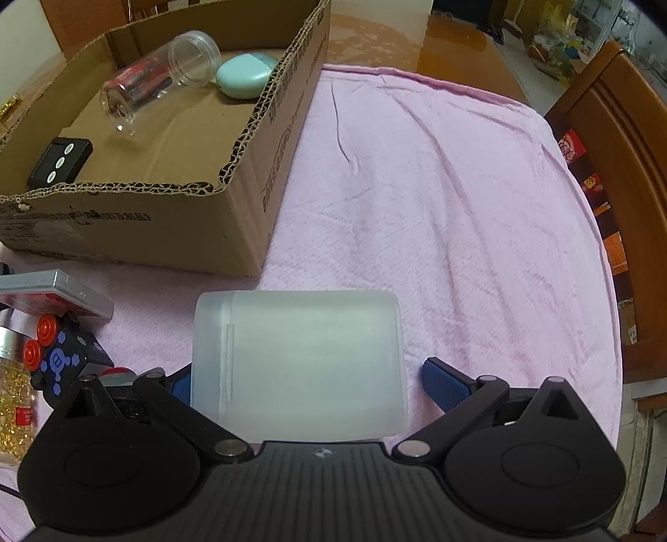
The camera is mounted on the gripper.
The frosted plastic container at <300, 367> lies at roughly 110 mm from the camera.
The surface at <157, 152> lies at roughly 179 mm from the camera.
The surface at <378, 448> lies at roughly 57 mm from the camera.
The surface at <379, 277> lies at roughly 165 mm from the camera.
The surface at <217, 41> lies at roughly 226 mm from the camera.
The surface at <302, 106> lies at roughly 183 mm from the camera.
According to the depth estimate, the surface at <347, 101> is 218 mm from the camera.
